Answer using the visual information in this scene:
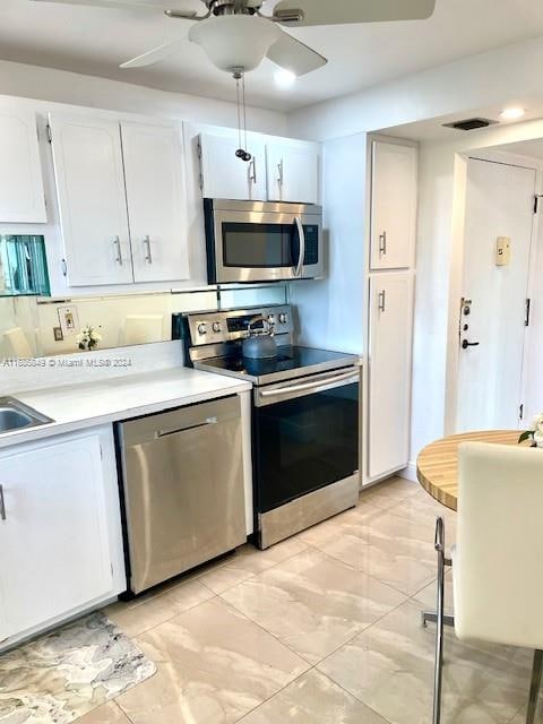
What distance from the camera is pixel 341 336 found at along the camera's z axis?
3.16 meters

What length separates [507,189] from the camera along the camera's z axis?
3369mm

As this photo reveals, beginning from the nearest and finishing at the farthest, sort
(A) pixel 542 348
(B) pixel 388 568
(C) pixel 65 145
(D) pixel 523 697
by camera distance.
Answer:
1. (D) pixel 523 697
2. (C) pixel 65 145
3. (B) pixel 388 568
4. (A) pixel 542 348

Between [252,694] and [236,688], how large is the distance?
0.06m

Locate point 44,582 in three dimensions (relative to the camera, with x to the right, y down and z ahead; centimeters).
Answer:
(-88, 85, 201)

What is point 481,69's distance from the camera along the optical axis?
2342 millimetres

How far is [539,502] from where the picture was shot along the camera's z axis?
128cm

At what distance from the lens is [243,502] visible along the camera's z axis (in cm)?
260

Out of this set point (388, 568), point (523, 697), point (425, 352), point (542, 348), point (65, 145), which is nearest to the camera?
point (523, 697)

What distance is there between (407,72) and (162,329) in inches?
71.2

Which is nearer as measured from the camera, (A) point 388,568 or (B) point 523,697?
(B) point 523,697

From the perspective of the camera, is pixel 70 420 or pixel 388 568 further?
pixel 388 568

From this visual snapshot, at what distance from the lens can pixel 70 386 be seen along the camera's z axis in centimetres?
255

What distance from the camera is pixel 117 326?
8.93ft

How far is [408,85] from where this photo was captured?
260 centimetres

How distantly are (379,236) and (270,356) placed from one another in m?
0.94

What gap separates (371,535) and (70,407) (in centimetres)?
172

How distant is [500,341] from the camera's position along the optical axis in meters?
3.60

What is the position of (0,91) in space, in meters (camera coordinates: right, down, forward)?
(-1.17, -1.17, 2.25)

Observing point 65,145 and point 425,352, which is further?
point 425,352

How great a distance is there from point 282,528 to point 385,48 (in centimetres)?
234

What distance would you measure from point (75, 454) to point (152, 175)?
1310 millimetres

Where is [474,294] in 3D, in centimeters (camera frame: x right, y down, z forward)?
(130, -43, 334)
